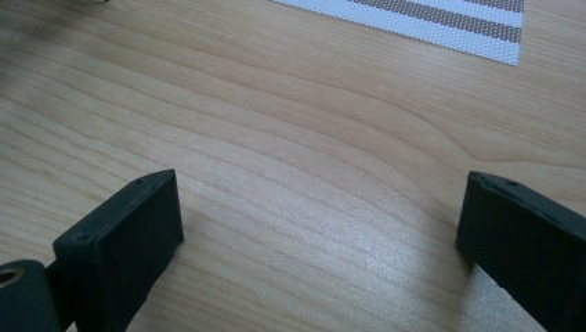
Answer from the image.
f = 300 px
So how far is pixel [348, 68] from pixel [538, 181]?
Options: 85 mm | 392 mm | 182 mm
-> 85 mm
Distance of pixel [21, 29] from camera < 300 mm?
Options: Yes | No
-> Yes
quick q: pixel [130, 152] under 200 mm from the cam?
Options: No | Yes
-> Yes
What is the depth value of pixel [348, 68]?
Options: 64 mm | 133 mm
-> 133 mm
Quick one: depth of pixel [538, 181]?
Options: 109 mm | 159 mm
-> 109 mm
